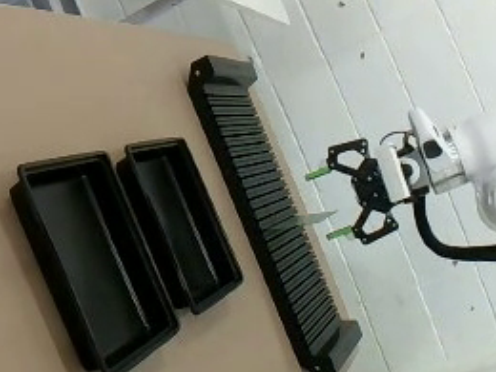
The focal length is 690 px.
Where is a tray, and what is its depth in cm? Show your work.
Pixel: (69, 201)
Edge pixels: (53, 161), (138, 361)
Apparent span = √((138 - 53)² + (361 - 161)²) = 217 px
True span ≈ 18.9 cm
Depth = focal length · true span / apparent span = 690 · 18.9 / 217 = 60.1 cm
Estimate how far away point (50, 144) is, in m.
0.630
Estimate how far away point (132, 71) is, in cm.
82.5
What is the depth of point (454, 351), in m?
2.071
